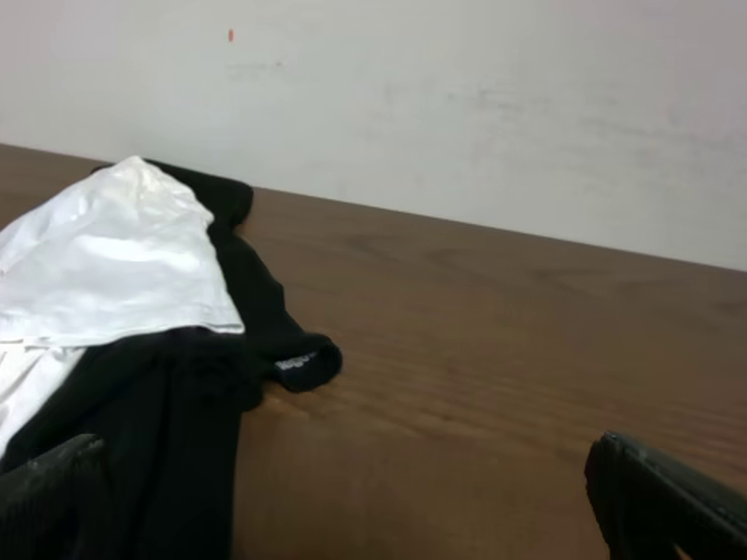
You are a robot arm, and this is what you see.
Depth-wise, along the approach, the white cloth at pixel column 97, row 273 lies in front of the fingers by 26.3 centimeters.
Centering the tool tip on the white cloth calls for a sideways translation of 18.8 centimeters left.
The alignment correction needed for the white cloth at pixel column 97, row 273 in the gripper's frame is 18.8 centimeters left and 8.5 centimeters down.
